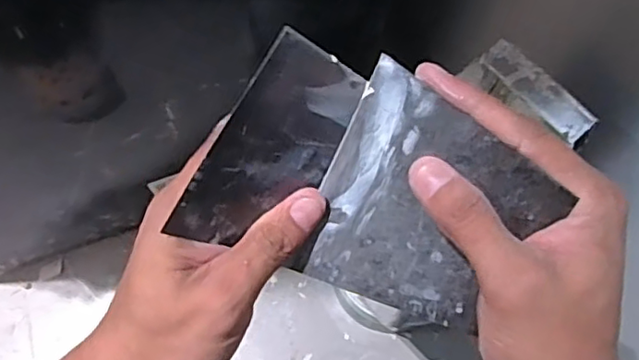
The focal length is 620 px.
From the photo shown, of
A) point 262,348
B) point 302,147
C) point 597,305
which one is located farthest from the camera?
point 262,348

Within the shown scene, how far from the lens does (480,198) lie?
252 millimetres

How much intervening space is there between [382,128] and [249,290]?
91 mm

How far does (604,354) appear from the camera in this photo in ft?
0.811

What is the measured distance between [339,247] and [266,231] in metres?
0.037

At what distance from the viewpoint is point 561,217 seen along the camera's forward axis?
25.6 centimetres

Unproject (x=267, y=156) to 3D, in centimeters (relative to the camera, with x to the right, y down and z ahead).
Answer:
(-2.2, -1.0, 26.1)

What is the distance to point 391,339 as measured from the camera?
0.854 meters

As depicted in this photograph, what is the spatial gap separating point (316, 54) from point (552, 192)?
0.370 feet

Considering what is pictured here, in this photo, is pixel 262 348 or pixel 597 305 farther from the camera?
pixel 262 348

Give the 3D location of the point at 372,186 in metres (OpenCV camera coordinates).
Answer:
(0.024, 0.003, 0.279)

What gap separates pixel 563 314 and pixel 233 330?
0.442 feet

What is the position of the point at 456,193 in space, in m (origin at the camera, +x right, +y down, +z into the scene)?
(0.056, 0.006, 0.254)

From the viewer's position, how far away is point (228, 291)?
26.1 cm

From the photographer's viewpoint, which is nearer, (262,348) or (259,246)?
(259,246)

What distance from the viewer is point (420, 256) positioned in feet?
0.920

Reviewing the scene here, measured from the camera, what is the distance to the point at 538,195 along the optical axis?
0.846 feet

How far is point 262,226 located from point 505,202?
0.351ft

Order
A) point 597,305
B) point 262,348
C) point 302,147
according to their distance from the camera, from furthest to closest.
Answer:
point 262,348 > point 302,147 > point 597,305

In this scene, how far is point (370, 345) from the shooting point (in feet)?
2.799

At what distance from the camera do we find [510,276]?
0.237 meters

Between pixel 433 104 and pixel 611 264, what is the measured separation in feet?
0.316

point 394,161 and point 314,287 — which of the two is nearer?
point 394,161
